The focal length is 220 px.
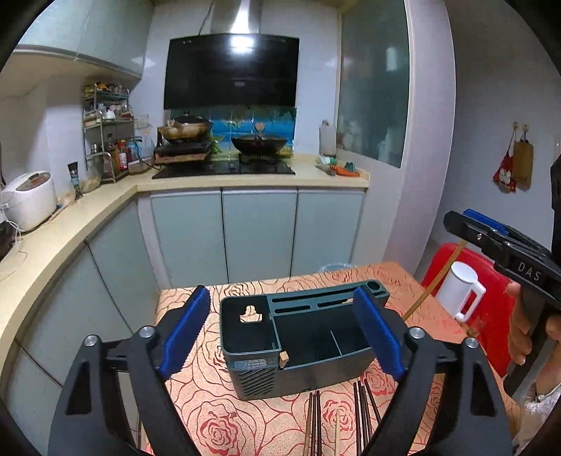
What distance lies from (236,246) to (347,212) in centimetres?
62.8

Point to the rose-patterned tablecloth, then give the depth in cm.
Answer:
(217, 403), 24.1 cm

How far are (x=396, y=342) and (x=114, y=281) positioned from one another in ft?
3.045

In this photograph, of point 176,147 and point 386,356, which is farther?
point 176,147

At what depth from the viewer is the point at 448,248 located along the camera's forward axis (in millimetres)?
738

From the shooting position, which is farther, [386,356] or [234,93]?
[234,93]

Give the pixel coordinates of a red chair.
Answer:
(491, 315)

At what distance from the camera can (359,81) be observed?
1.020 metres

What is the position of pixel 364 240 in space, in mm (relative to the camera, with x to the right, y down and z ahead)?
(474, 41, 1147)

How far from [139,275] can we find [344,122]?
155.4 cm

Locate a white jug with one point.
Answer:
(459,291)

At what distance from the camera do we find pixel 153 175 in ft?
3.291

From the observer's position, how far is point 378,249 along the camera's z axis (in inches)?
40.27

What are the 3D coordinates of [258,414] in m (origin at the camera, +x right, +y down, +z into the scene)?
(-0.031, 0.265, 0.233)

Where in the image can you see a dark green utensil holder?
[245,333]

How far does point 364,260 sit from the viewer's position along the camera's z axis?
115.6 cm

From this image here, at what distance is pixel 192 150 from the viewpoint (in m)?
0.985

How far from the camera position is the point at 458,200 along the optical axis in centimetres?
159.2

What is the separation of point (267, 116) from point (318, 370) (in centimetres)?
147.6

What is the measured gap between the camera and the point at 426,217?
3.006ft

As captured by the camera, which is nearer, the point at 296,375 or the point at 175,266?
the point at 296,375
